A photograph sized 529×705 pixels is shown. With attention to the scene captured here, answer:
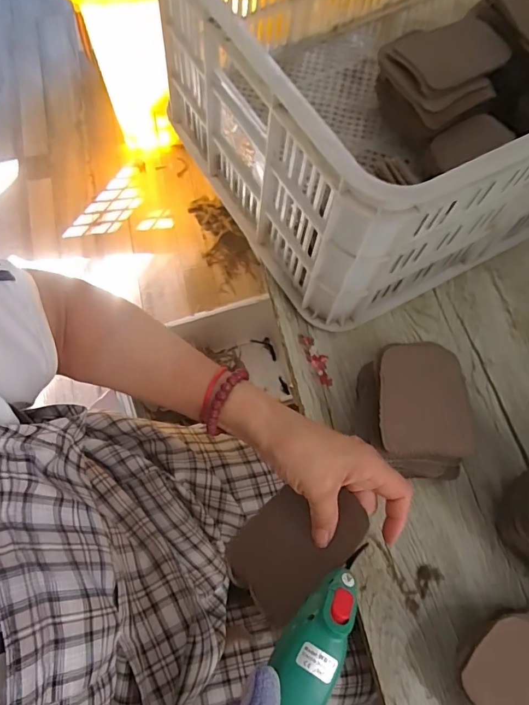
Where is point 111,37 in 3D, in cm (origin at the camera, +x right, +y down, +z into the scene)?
(-41.7, -76.6, 129.9)

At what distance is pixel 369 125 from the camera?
68.8 cm

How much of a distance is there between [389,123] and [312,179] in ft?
1.06

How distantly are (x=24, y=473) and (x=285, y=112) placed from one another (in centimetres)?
35.2

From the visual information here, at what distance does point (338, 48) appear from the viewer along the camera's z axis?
78.1 cm

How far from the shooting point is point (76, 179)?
146.8 cm

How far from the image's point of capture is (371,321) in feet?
1.77

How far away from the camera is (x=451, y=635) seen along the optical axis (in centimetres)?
38.0

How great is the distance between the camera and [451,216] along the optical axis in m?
0.46

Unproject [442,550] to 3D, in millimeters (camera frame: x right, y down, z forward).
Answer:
(177, 208, 421)

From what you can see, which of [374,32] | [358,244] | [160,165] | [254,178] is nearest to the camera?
[358,244]

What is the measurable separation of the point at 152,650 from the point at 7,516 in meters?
0.19

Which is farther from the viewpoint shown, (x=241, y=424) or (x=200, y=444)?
(x=200, y=444)

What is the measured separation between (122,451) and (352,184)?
31.2 cm

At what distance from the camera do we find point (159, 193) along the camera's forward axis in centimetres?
147.8

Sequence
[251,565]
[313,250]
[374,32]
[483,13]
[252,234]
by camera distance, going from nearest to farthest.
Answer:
[251,565] < [313,250] < [252,234] < [483,13] < [374,32]

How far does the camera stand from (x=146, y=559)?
35.1 cm

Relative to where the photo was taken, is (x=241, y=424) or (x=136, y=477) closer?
(x=241, y=424)

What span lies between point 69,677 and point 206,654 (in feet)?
0.65

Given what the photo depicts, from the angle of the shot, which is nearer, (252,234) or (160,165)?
(252,234)

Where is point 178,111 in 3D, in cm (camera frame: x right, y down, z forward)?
(-12.4, -29.7, 65.3)

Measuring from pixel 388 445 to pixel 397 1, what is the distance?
734 millimetres

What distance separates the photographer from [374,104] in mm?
704
